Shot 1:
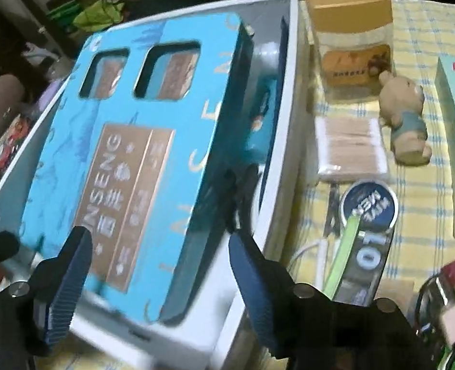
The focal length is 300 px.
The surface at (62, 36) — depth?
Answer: 124.7 cm or so.
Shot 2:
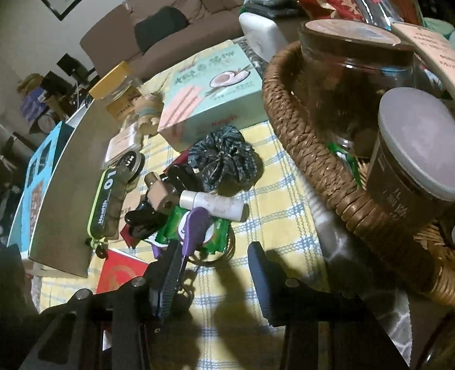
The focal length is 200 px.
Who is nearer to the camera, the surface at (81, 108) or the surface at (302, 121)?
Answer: the surface at (302, 121)
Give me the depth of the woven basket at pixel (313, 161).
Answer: Approximately 9.3 cm.
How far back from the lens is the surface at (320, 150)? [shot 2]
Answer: Approximately 9.4 cm.
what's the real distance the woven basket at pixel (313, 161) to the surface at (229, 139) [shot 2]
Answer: I get 10.9 cm.
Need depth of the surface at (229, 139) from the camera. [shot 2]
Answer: Close to 18.8 cm.
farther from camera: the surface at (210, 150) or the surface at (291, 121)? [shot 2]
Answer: The more distant is the surface at (210, 150).
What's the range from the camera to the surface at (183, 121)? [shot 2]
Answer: Maybe 21.3 cm.
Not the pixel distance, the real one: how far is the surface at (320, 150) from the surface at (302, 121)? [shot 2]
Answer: Just about 2.4 cm.
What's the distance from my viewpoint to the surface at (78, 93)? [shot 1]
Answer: Looks like 31.4 cm.
